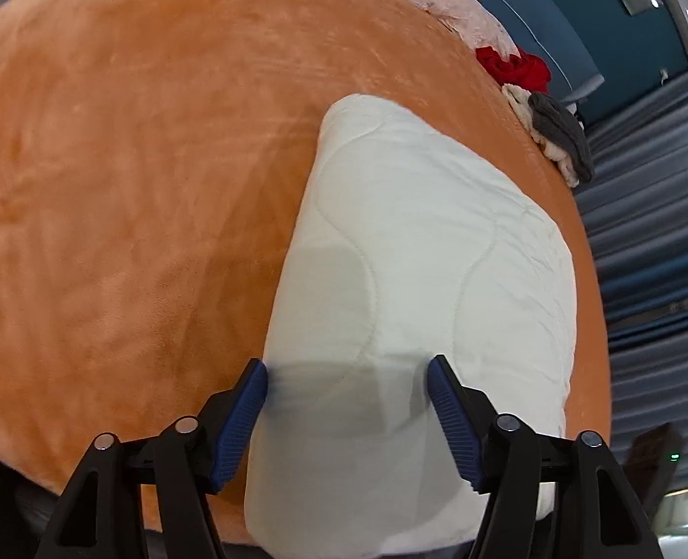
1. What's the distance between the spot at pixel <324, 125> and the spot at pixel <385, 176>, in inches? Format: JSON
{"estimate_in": 3.1}
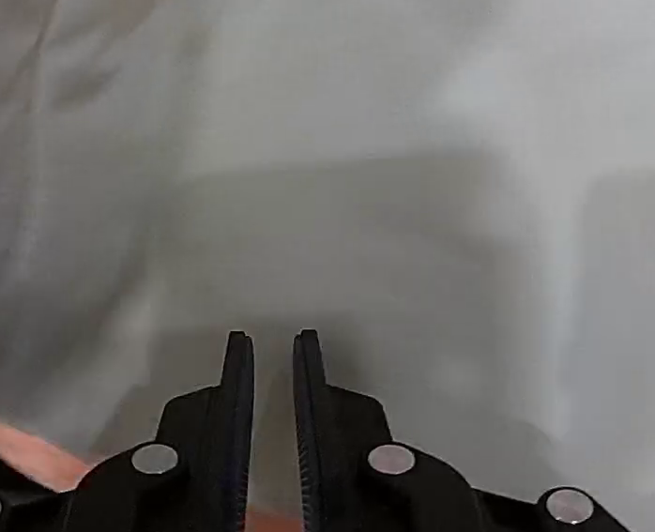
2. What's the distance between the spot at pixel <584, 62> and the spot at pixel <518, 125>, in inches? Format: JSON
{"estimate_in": 1.1}
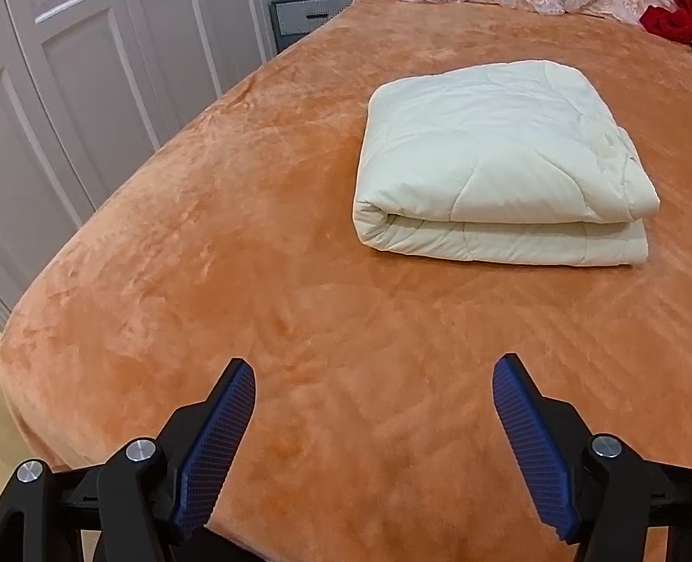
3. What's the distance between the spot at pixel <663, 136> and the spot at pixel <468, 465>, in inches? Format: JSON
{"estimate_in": 21.8}
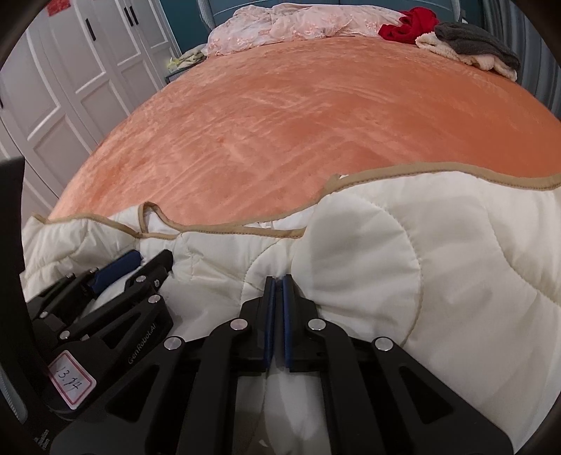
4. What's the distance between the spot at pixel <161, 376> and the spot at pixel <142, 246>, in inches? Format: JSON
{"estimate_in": 5.6}
